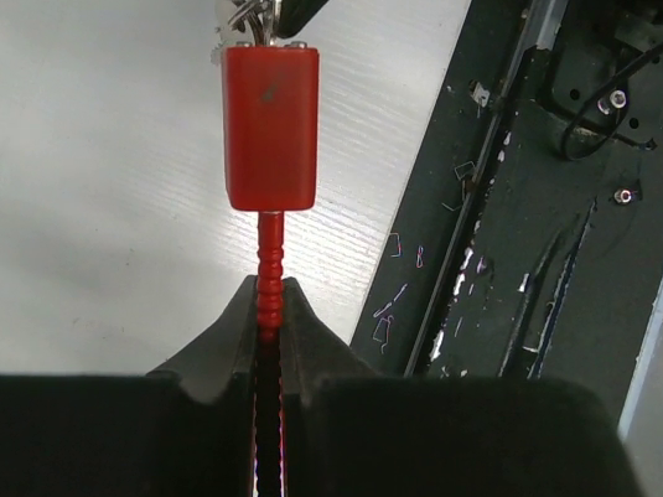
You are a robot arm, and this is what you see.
estimated width of the red rectangular plastic block located at (270, 82) (inches):
0.7
the red rectangular plastic block located at (270, 82) max extent (inches):
1.2
the red rectangular plastic block located at (270, 82) depth (from camera) (inches):
3.4
